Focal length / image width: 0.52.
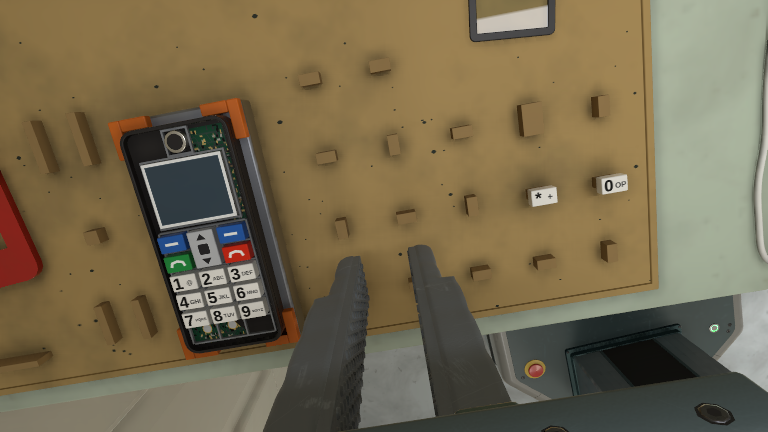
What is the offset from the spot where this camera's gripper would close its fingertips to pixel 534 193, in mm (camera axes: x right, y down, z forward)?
(80, -41, 18)

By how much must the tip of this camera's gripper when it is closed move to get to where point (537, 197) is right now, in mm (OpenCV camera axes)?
(82, -39, 19)

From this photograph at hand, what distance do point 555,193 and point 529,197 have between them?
14 millimetres

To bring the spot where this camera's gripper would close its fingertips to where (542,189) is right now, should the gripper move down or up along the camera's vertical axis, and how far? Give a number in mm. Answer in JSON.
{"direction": "up", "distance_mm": 43}

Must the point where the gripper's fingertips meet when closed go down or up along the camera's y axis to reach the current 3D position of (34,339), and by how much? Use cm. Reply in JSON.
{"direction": "down", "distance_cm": 5.0}

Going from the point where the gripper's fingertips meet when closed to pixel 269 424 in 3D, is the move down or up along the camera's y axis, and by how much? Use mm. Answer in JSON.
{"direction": "down", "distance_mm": 19}

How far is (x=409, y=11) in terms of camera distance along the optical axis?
0.712 ft

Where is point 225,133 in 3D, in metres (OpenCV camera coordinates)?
(-0.079, -0.041, 0.205)

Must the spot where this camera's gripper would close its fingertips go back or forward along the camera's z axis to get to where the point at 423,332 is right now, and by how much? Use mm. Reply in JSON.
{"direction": "back", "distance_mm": 83}

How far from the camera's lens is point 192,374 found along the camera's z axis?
0.898 ft

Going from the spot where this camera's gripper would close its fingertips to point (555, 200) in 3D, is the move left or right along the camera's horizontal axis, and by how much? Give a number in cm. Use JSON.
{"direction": "right", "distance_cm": 9.2}

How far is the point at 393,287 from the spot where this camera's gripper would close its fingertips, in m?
0.050

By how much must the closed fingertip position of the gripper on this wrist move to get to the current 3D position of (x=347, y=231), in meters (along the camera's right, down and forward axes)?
(-0.023, -0.020, 0.032)

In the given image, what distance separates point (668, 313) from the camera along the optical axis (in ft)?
2.990

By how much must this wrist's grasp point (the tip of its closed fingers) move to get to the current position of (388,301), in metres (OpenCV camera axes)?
(0.001, 0.024, 0.050)

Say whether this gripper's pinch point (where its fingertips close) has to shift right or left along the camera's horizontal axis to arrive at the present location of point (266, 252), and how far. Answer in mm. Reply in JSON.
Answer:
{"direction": "left", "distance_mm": 67}

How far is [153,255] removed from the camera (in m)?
0.250

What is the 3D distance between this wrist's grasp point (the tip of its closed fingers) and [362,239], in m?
0.045
